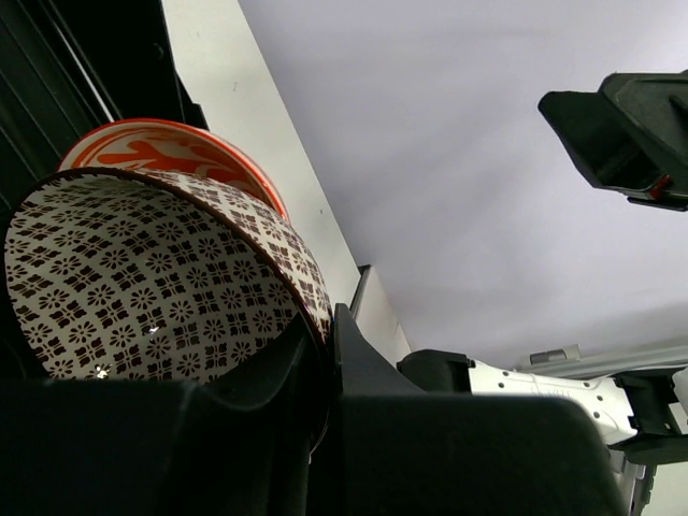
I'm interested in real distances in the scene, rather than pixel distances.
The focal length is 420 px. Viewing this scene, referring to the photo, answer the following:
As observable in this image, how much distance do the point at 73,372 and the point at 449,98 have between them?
0.57 metres

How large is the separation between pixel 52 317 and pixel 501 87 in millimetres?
587

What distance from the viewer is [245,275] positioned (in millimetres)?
167

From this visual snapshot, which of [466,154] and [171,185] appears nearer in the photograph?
[171,185]

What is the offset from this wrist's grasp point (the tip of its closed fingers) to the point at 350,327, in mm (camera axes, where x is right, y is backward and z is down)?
(8, 33, 1)

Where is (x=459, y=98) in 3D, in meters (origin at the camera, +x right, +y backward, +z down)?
(0.164, -0.588, -0.228)

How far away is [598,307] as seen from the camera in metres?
0.71

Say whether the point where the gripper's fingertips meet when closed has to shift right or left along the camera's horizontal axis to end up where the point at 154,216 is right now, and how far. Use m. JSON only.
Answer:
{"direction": "left", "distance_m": 0.062}

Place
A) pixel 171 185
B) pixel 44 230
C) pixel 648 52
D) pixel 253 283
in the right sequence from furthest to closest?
pixel 648 52 → pixel 253 283 → pixel 44 230 → pixel 171 185

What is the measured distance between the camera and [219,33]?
19.07 inches

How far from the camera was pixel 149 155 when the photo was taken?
0.638ft

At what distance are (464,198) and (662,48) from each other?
29.7 cm

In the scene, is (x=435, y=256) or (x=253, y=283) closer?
(x=253, y=283)

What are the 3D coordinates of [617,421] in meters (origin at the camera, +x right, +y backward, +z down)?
(0.298, -0.451, 0.175)

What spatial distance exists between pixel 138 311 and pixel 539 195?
609 mm

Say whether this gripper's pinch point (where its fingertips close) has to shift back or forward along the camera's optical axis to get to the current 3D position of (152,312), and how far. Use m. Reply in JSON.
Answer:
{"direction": "forward", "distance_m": 0.023}

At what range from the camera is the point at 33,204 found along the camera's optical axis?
12.4 cm

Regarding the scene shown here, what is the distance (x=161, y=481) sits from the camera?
0.098 feet

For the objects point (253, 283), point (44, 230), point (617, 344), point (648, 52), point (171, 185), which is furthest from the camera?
point (617, 344)

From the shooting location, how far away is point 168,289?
0.564ft

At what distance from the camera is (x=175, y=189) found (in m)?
0.11

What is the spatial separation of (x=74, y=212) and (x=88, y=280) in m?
0.03

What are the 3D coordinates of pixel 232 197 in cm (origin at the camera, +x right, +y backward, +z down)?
(-3.1, -11.8, -1.8)

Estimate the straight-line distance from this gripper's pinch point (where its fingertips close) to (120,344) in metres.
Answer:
0.09

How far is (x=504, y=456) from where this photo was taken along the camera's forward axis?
0.03 meters

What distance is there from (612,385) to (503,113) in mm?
375
